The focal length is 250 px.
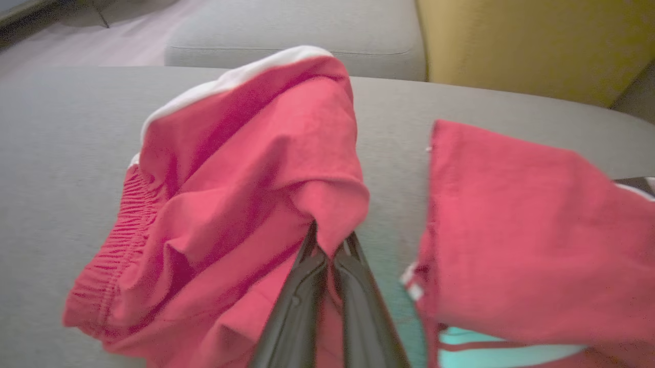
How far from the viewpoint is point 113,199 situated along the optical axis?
0.675ft

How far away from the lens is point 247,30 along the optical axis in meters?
0.496

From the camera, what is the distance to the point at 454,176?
0.158 metres

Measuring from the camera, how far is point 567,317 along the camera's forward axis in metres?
0.113

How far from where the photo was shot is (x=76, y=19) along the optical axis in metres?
1.731

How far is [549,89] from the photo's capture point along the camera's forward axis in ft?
1.290

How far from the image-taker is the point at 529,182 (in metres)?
0.156

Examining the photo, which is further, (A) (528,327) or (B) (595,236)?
(B) (595,236)

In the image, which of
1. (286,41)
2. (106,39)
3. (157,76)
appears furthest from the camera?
(106,39)

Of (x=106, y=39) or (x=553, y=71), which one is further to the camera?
(x=106, y=39)

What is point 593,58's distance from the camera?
0.345 meters

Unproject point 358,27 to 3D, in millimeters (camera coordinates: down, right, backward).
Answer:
(-342, 59, -479)

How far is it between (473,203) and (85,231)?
0.278 metres

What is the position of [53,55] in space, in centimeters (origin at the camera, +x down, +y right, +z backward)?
(-87.6, -160.9, -137.2)

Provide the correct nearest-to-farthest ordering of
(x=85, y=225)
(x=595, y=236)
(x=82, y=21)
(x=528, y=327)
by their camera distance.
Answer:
(x=528, y=327), (x=595, y=236), (x=85, y=225), (x=82, y=21)

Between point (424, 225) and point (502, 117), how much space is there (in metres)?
0.185

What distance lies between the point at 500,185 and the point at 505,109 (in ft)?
0.614

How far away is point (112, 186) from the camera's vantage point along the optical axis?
0.214m

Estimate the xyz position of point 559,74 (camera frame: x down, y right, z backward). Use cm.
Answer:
(-20.1, 35.9, -37.3)

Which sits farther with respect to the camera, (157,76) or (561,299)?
(157,76)

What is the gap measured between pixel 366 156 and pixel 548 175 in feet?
0.419

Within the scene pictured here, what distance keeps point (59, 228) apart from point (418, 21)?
664 millimetres

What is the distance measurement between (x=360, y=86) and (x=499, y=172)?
0.670 ft
